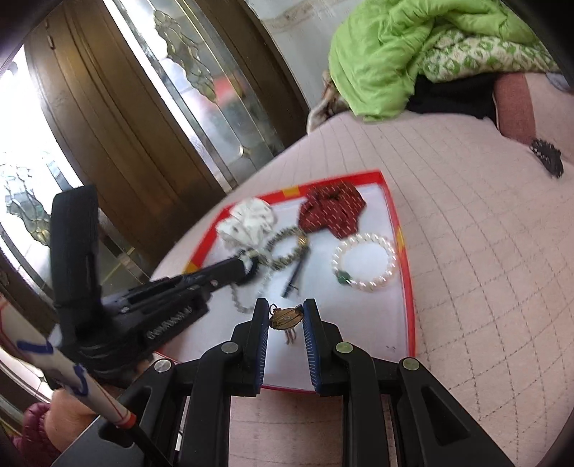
Looking at this photo, what's the depth of the surface at (401, 111)? Answer in cm. Roughly is fine. Roughly 42 centimetres from the viewpoint.
Please give distance of the surface at (411, 165) from the gold oval pendant near (285, 317). Answer in cm. Roughly is fine. 32 centimetres or so.
Is the surface at (255, 289) further back in the scene than the gold oval pendant near (285, 317)? True or false? true
Is the distance from the camera to the surface at (411, 165) greater than the distance to the surface at (291, 285)? True or false? true
What's the distance from my viewpoint to the surface at (313, 136)? Answer in cm. Roughly is fine. 56 centimetres, roughly.
In three-dimensional space, how far apart are the surface at (401, 111) and the surface at (255, 289)? Answer in cm. Roughly is fine. Roughly 55 centimetres in a straight line.
